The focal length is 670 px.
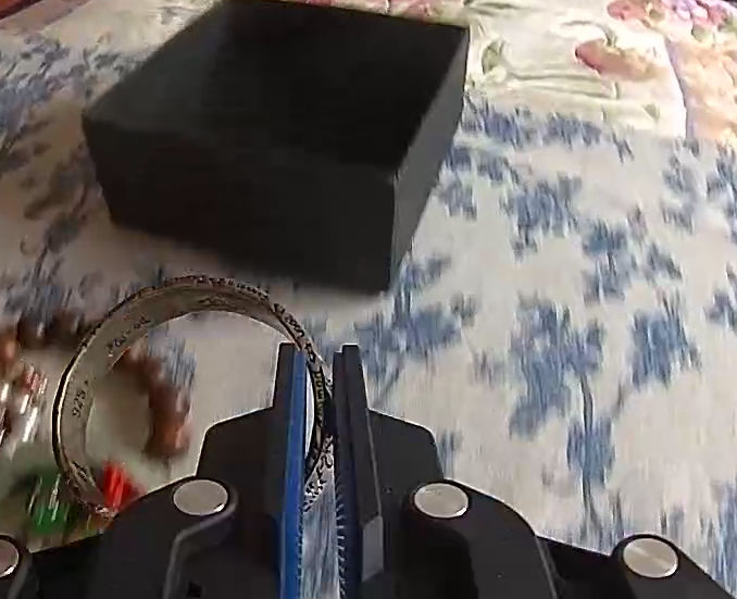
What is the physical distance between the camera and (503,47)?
1013mm

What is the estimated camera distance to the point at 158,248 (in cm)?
26.8

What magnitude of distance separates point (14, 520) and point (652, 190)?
299mm

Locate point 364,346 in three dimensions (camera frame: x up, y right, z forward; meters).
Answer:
(-0.017, -0.001, 0.238)

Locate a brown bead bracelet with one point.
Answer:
[157, 389]

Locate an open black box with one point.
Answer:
[279, 142]

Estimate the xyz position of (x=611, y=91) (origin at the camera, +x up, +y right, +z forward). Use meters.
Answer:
(0.298, 0.368, 0.920)

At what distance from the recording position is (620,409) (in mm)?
219

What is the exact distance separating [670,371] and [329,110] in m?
0.204

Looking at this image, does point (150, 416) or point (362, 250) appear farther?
point (362, 250)

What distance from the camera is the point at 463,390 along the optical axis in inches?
8.86

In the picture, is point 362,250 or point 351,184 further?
point 362,250

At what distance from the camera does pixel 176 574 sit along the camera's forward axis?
0.071m

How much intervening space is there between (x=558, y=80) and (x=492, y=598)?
97.8 centimetres

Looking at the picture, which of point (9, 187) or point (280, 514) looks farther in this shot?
point (9, 187)

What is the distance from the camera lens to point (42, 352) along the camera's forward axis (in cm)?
22.7

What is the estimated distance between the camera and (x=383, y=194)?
21.4cm

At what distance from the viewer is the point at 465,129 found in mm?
330

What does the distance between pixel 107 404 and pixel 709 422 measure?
208mm

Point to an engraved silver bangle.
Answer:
[215,290]
